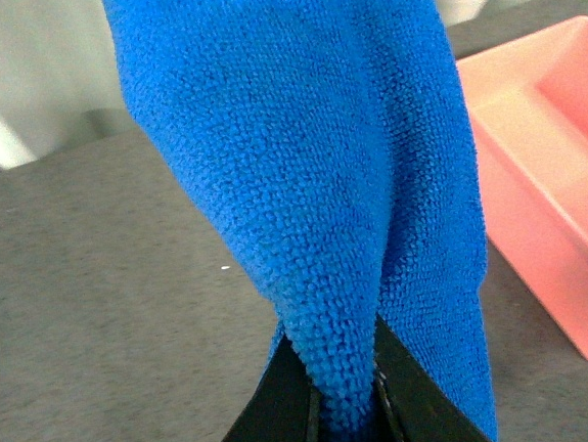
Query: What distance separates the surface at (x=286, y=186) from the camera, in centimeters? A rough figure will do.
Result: 8 cm
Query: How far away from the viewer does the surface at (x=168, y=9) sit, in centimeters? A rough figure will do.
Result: 10 cm
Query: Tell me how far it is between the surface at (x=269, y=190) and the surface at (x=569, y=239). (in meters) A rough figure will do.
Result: 0.37 m
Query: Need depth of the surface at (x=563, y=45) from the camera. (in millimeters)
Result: 518 mm
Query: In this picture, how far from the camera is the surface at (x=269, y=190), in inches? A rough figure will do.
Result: 3 in
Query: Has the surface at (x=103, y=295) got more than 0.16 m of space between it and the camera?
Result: yes
